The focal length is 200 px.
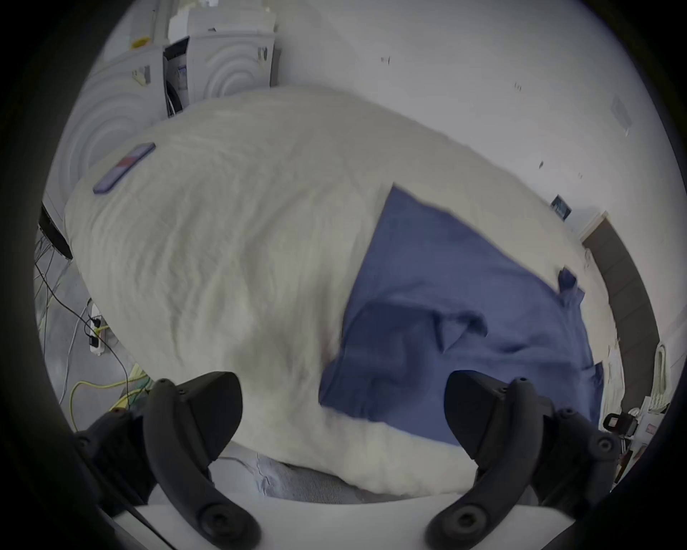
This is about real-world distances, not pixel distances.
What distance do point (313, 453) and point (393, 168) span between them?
405mm

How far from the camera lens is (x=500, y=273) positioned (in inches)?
9.82

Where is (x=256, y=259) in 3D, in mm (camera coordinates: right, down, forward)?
(-82, -15, 179)

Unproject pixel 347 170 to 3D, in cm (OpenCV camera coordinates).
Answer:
(0.6, -16.3, 28.7)

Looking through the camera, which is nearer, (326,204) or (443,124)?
(326,204)

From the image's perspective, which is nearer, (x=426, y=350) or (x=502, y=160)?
(x=426, y=350)

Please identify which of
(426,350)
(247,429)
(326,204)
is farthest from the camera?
(326,204)

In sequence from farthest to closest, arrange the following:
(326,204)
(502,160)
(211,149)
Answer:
1. (502,160)
2. (211,149)
3. (326,204)

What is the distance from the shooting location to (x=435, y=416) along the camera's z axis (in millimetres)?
146

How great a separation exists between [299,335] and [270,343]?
0.081 feet

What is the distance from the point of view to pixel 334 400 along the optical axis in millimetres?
139

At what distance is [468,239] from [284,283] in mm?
266

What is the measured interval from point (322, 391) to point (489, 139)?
4.053 ft

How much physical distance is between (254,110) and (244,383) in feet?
1.986

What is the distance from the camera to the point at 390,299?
0.190 m

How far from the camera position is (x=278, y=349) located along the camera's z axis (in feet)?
0.484

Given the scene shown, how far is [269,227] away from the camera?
201mm

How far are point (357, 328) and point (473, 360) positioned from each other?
0.449ft

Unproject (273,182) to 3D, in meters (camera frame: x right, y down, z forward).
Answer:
(-0.093, -0.123, 0.239)

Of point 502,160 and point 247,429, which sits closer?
point 247,429

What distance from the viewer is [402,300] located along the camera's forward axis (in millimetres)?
192

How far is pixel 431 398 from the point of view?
0.152m

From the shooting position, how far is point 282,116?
1.242 ft
